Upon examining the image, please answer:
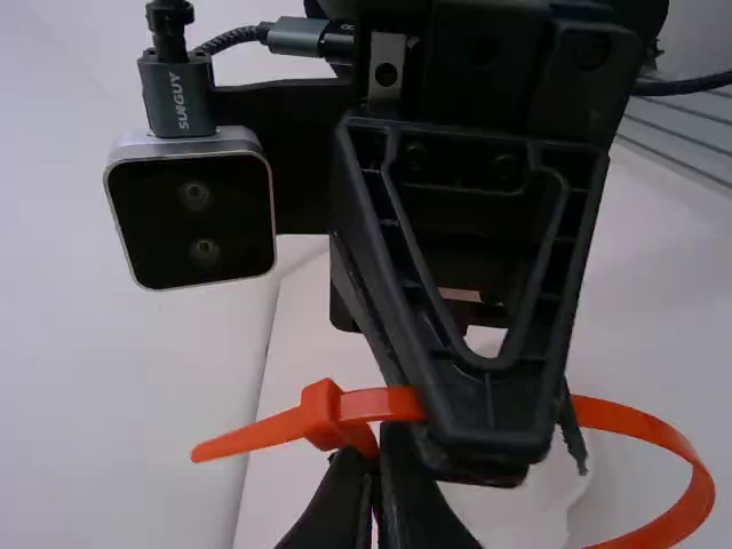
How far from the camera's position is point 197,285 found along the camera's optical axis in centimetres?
13.4

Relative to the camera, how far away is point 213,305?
2.465 ft

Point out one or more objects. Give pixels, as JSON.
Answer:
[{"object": "tie", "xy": [332, 412]}]

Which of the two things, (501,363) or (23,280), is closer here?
(501,363)

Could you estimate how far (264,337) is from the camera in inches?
32.75

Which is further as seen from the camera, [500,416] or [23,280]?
[23,280]

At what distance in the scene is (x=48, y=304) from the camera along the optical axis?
0.490m

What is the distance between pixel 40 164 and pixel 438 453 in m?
0.713

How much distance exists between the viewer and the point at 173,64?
4.30 inches

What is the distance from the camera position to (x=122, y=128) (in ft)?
2.576

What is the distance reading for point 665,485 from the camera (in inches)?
12.63

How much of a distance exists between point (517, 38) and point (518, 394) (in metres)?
0.080

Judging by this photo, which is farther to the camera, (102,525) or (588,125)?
(102,525)

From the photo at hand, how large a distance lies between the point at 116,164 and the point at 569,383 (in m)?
0.420

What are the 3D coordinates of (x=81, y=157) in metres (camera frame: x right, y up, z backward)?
(-0.439, 0.182, -0.660)

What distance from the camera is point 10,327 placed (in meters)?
0.443

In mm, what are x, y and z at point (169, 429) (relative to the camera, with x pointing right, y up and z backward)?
(-251, -184, -540)

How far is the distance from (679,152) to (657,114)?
0.339ft
